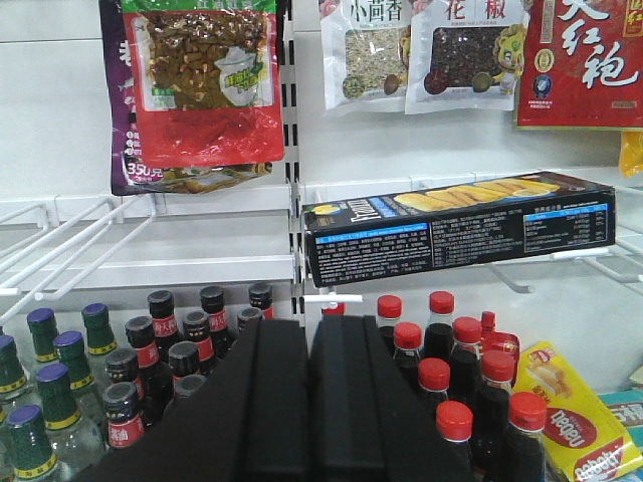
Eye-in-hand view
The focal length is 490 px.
which is deeper the spot at pixel <601, 334> or the spot at pixel <369, 385> Answer: The spot at pixel <601, 334>
Is distance camera to the spot at pixel <513, 81> smaller than 270 mm? Answer: No
What's the distance to the spot at pixel <92, 173> from the camera position? Answer: 604 mm
Depth of the spot at pixel <223, 246> from the viewer? Answer: 652 mm
Which of these two is further from the camera: the spot at pixel <17, 392>, the spot at pixel <530, 378>? Answer: The spot at pixel <530, 378>
